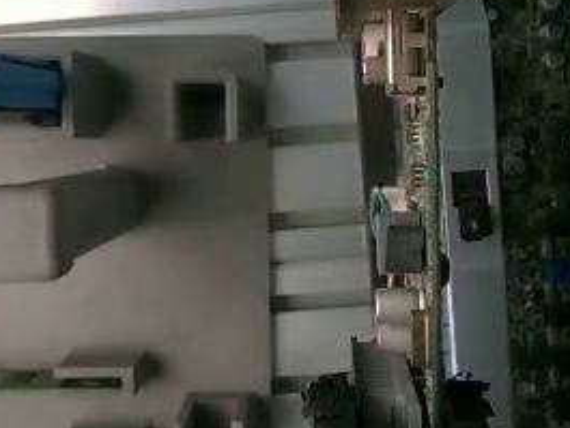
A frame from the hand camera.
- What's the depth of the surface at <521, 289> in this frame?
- approx. 38.5 cm
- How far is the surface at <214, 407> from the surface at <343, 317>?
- approx. 7.3 cm
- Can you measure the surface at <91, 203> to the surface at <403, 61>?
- approx. 20.0 cm
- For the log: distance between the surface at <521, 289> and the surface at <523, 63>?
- approx. 10.3 cm
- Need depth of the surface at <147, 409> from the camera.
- approx. 41.3 cm
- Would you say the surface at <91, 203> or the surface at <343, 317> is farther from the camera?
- the surface at <343, 317>
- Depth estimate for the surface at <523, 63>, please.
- approx. 37.2 cm
